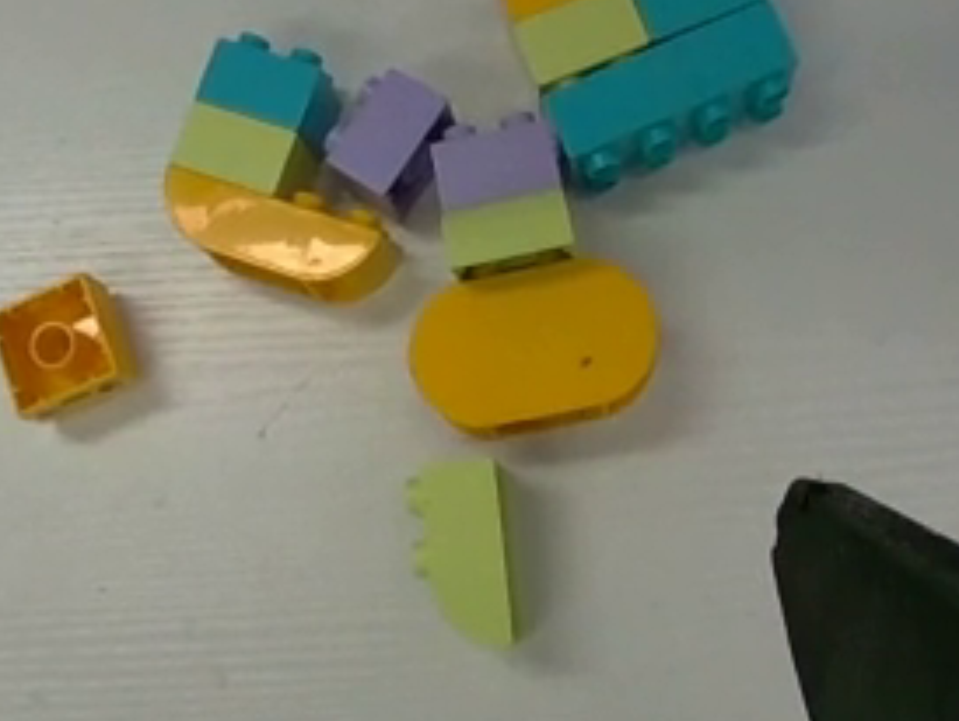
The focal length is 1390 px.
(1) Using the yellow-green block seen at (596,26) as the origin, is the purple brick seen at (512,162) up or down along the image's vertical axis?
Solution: down
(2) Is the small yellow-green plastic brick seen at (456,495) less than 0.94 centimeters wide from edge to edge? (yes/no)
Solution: no
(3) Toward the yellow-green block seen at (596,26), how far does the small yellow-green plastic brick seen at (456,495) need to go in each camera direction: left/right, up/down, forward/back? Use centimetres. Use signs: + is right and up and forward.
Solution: [4, 12, 1]
